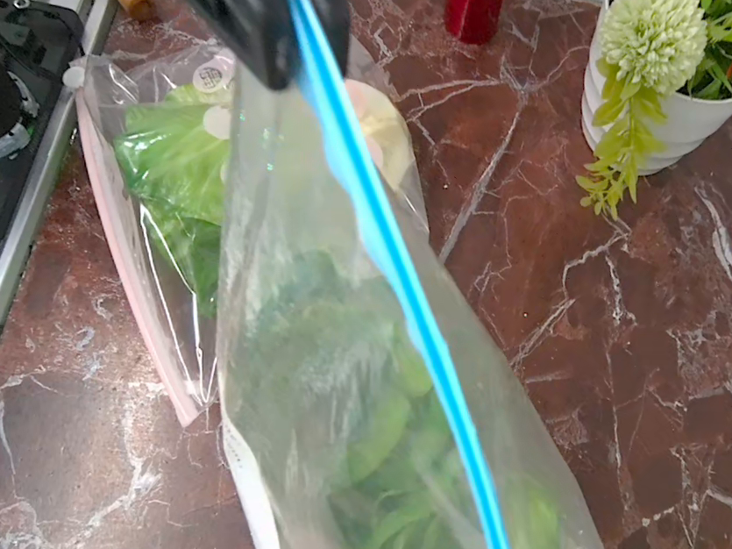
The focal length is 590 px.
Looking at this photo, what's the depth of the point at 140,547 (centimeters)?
That's 39.1 cm.

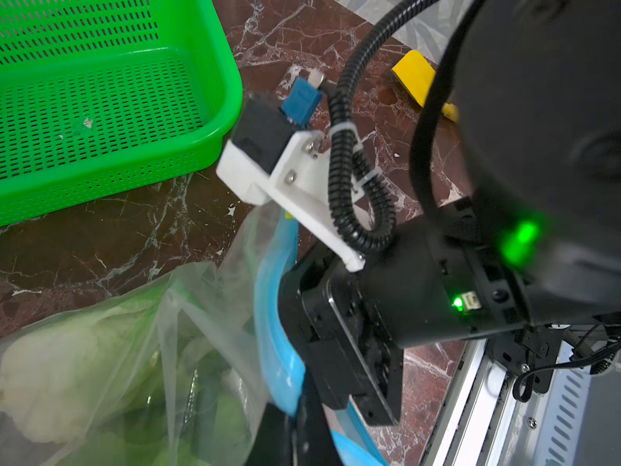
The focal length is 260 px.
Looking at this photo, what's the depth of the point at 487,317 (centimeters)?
That's 10.6 cm.

